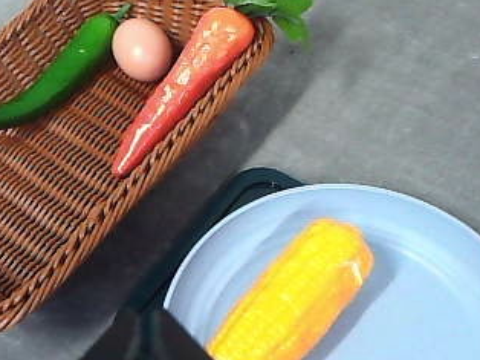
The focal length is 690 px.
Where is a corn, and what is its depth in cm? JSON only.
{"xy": [277, 322], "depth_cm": 35.8}
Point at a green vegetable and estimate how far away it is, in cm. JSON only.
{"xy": [84, 54], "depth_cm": 53.3}
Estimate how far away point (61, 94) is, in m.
0.53
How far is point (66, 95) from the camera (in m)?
0.54
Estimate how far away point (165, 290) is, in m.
0.44
